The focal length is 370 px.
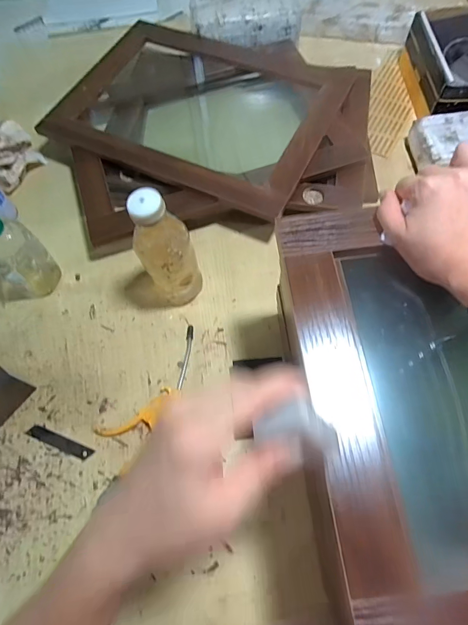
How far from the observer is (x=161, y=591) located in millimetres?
432

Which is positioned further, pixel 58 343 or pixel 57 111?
pixel 57 111

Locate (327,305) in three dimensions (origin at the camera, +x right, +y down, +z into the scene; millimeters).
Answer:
(79, -6, 313)

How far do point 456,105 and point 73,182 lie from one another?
0.707 meters

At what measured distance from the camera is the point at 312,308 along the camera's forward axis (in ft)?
1.033

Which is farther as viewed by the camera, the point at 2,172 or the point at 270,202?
the point at 2,172

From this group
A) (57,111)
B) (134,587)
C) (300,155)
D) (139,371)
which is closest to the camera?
(134,587)

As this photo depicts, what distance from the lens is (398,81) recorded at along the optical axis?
77.1 cm

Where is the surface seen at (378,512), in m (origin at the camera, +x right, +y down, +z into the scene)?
(0.098, 0.135, 0.251)

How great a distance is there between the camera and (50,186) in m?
0.681

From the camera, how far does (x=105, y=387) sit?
21.00 inches

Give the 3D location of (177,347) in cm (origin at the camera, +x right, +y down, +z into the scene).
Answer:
(-8.4, 5.1, 55.0)

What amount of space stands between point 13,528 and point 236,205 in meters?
0.530

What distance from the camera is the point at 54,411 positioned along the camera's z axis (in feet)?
1.707

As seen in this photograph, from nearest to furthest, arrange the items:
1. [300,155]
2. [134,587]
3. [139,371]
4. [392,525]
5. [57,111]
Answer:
[392,525], [134,587], [139,371], [300,155], [57,111]

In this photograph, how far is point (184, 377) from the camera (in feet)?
1.745

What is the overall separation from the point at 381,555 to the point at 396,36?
0.969m

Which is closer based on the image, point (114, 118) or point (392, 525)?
point (392, 525)

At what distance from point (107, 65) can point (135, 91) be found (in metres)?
0.073

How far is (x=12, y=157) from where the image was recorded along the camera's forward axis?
27.74 inches

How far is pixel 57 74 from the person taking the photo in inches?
33.06

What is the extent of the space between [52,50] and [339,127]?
0.726 m

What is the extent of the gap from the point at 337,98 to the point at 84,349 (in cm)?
60.9
